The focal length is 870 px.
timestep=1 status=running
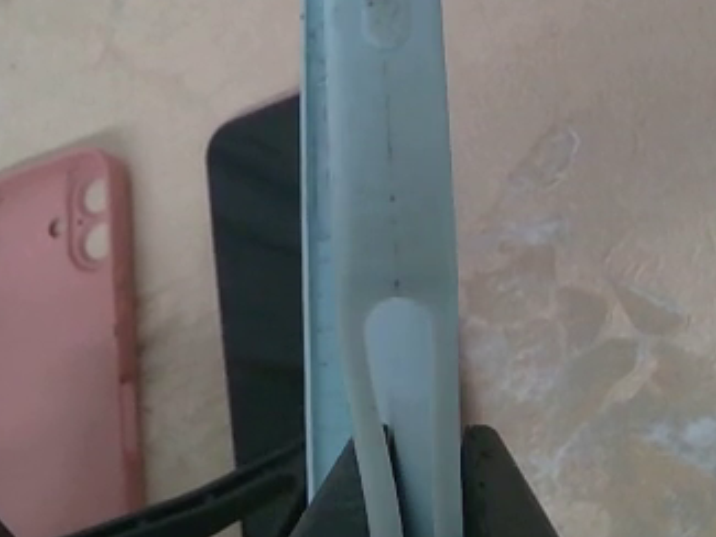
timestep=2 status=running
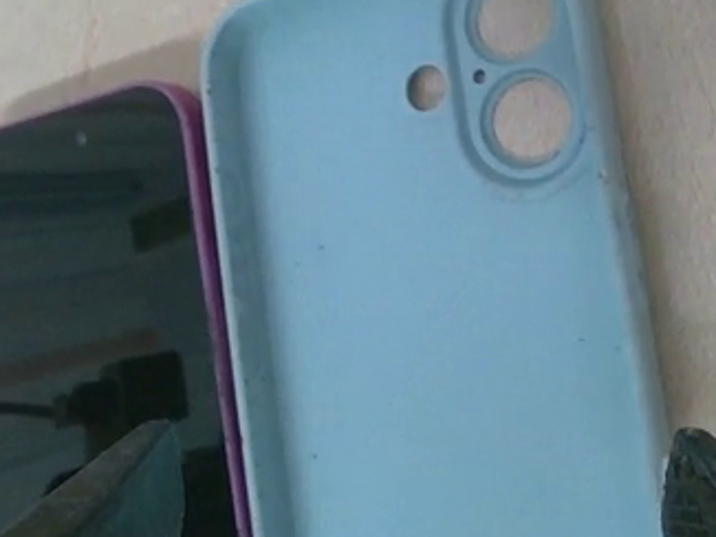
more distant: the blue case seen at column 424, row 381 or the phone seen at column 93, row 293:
the phone
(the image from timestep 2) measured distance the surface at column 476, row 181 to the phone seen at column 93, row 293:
8.5 centimeters
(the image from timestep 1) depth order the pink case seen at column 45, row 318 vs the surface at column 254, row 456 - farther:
the pink case seen at column 45, row 318
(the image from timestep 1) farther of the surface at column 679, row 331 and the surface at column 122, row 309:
the surface at column 122, row 309
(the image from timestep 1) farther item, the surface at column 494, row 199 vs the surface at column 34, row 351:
the surface at column 34, row 351
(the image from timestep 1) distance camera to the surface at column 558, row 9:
26.8 centimeters
